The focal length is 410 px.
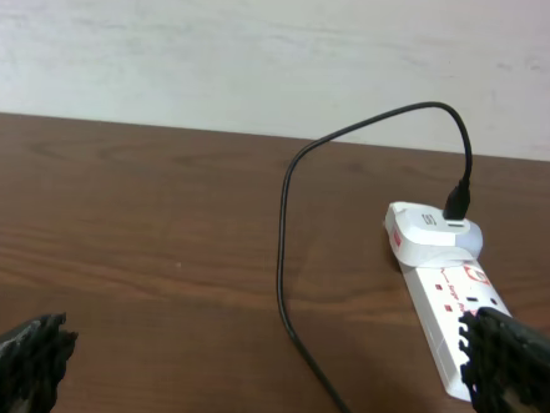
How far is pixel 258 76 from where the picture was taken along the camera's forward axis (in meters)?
0.571

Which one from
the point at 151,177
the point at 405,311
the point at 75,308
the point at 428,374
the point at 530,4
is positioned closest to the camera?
the point at 428,374

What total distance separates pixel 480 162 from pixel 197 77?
1.389 ft

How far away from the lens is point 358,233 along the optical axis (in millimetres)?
413

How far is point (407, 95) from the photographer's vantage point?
1.905ft

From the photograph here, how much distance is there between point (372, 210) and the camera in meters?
0.452

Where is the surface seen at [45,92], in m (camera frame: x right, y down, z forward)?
(-0.343, -0.170, 0.585)

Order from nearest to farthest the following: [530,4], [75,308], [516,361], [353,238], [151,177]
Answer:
[516,361], [75,308], [353,238], [151,177], [530,4]

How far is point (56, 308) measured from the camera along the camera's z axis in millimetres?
299

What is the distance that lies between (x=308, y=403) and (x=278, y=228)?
18.6 centimetres

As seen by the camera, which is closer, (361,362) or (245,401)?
(245,401)

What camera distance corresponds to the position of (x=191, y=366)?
0.881 feet

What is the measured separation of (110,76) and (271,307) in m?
0.437

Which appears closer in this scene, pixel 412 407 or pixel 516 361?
pixel 516 361

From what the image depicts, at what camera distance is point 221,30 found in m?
0.539

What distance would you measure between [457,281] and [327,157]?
0.915 feet

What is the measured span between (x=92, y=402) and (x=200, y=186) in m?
0.269

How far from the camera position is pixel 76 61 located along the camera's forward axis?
563 mm

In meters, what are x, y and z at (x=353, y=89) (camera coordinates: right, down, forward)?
(0.111, -0.166, 0.578)

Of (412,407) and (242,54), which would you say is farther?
(242,54)

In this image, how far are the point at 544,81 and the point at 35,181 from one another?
0.672m

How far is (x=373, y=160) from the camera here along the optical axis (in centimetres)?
56.5

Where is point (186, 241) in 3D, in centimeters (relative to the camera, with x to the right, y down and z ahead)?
(-8.4, 3.3, 38.1)
